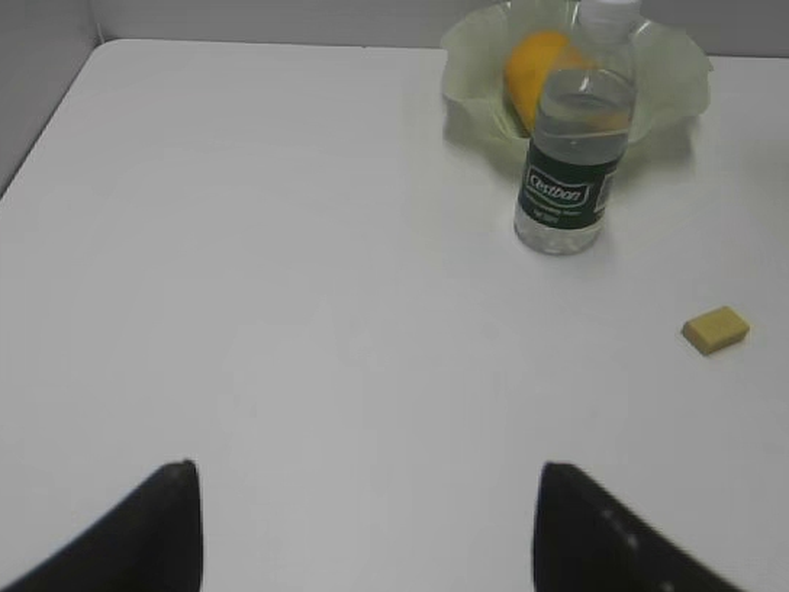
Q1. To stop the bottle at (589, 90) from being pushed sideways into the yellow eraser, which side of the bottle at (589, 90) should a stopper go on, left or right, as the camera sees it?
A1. right

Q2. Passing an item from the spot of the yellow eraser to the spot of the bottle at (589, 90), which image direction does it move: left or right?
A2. left

